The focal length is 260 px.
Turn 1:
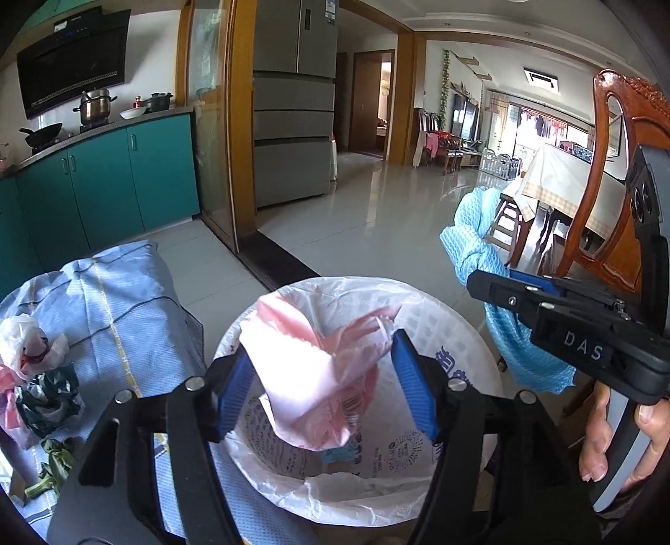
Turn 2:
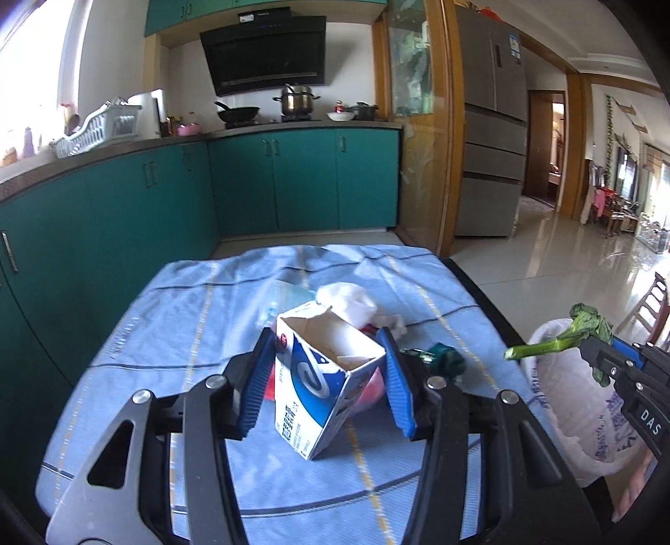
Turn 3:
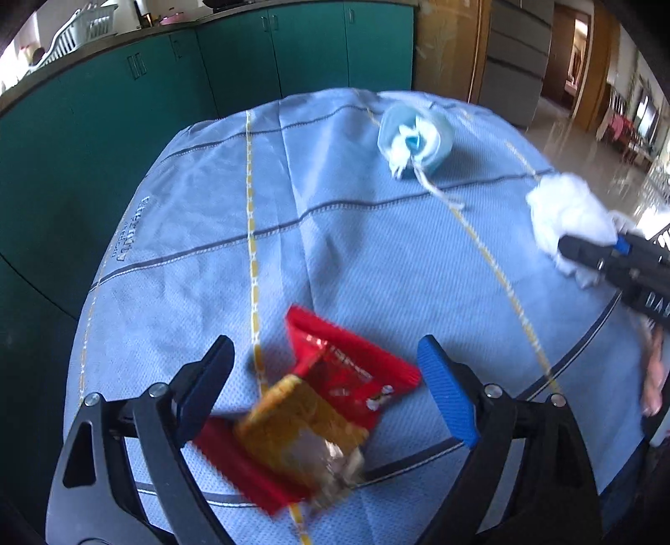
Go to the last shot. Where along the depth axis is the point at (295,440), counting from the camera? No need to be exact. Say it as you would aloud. Nine centimetres.
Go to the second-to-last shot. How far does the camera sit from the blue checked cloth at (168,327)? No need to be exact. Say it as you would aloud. Thirty centimetres.
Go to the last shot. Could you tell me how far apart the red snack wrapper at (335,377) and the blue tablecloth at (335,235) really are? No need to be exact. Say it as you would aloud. Nine centimetres.
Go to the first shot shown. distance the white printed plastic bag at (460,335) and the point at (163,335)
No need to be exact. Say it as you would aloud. Thirty-two centimetres.
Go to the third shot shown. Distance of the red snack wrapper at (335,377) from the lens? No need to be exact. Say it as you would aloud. Ten centimetres.
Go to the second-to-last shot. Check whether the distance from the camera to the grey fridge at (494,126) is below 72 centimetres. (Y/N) N.
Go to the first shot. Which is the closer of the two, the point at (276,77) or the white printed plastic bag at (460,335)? The white printed plastic bag at (460,335).
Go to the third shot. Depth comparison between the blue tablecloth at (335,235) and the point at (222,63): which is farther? The point at (222,63).
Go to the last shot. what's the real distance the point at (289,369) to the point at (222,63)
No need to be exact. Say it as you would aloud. One hundred sixty-five centimetres.
